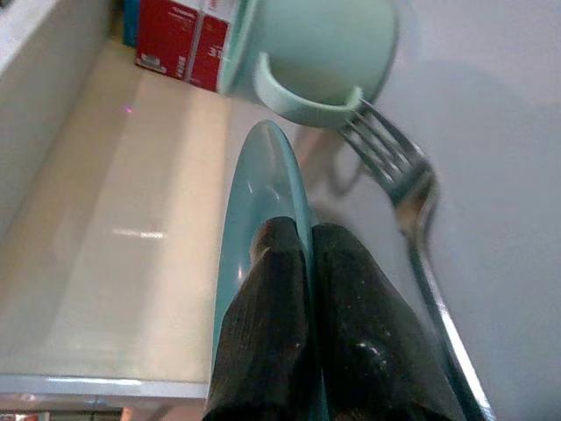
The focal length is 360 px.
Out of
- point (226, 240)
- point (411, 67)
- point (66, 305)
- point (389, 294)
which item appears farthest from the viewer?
point (66, 305)

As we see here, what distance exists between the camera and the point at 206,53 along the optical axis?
2.121 ft

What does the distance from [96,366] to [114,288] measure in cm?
9.1

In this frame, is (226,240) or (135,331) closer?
(226,240)

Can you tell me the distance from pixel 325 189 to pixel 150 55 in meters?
0.597

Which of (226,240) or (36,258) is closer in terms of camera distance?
(226,240)

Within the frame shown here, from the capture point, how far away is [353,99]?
165mm

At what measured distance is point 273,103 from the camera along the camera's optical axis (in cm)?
16.1

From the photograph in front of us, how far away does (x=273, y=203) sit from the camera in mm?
197

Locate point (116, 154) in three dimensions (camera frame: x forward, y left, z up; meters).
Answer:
(0.566, 0.261, 0.080)

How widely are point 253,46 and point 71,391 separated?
40.5 cm

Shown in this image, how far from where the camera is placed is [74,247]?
461mm

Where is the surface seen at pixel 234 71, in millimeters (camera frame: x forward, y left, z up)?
(161, 21, 61)

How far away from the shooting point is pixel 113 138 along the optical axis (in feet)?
1.907

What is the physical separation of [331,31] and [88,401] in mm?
430

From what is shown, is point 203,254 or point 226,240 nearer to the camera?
point 226,240

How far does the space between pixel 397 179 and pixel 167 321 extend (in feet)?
1.285

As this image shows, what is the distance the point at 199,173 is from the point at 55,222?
0.726ft

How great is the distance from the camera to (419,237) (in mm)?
126

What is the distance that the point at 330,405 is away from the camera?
63mm

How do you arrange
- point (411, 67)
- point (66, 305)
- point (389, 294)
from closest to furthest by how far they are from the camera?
point (389, 294), point (411, 67), point (66, 305)

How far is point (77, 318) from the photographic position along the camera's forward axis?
415mm

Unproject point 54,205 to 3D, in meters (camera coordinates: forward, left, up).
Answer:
(0.485, 0.307, -0.001)
